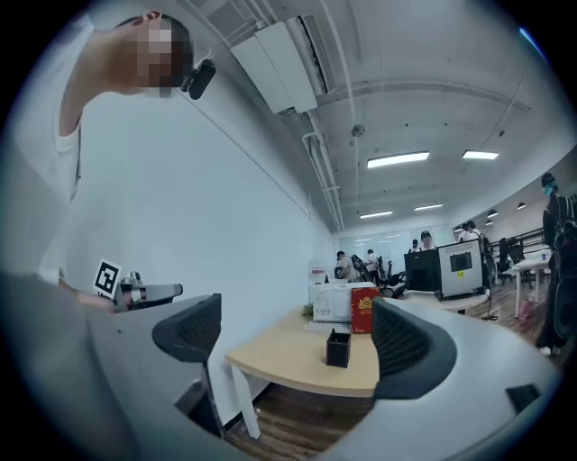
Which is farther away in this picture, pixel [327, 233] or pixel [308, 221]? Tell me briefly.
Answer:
Probably pixel [327, 233].
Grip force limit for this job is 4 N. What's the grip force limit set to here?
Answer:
The grip force limit is 4 N.
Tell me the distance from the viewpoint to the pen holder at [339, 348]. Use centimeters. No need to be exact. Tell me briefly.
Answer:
Approximately 42 cm.
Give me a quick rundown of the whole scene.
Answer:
It's a wide fisheye view of a bright indoor workspace with white walls and ceiling lights, with dark gripper fingers in the foreground. A light wood table stands against the wall with several items on it. A person with a blurred face is close by on the left, and more people and desks are in the background.
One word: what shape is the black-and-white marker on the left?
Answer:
Square
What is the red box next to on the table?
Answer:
A white box
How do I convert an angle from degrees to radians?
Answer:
Multiply the degrees by pi and divide by 180.
